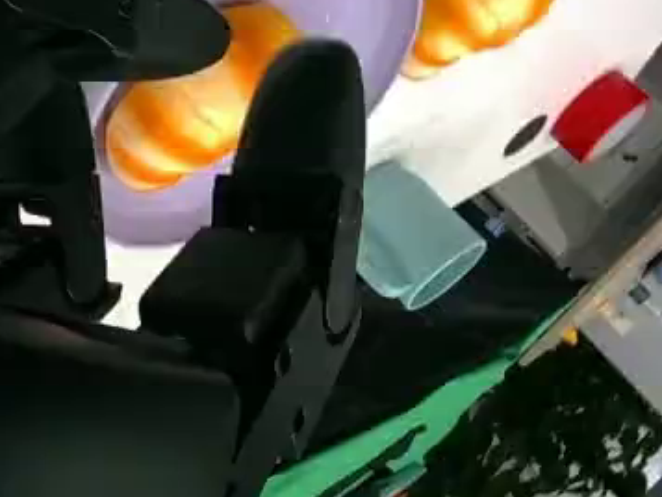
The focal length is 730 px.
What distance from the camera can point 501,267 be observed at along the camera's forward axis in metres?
1.22

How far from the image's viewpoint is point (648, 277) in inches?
97.31

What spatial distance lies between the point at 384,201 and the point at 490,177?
265 millimetres

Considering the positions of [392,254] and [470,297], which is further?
[470,297]

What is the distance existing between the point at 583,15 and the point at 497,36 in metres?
0.22

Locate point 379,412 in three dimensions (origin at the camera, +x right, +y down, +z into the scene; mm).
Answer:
(64, 228, 1036)

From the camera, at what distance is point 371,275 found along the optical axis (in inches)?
21.27

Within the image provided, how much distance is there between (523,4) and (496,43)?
0.03m

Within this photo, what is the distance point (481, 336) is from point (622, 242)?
1.21 meters

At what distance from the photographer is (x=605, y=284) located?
2.09m

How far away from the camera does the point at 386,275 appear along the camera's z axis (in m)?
0.54

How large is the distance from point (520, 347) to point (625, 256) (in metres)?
0.97

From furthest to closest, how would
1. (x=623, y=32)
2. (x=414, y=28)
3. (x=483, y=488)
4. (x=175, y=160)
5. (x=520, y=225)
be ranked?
(x=483, y=488) → (x=520, y=225) → (x=623, y=32) → (x=414, y=28) → (x=175, y=160)

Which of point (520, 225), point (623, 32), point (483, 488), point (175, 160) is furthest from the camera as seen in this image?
point (483, 488)

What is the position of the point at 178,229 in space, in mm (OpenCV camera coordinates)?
(-84, -11, 393)

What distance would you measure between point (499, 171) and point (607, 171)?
5.101 feet

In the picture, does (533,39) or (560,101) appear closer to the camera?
(533,39)

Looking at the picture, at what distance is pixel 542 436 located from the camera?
403.3cm

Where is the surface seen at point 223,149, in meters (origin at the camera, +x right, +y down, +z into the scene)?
(-0.047, -0.043, 0.311)

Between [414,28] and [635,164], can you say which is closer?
[414,28]

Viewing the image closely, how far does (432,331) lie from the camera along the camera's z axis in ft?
3.68

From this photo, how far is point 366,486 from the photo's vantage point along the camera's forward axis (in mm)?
1345

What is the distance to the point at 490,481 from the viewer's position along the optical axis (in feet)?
13.49
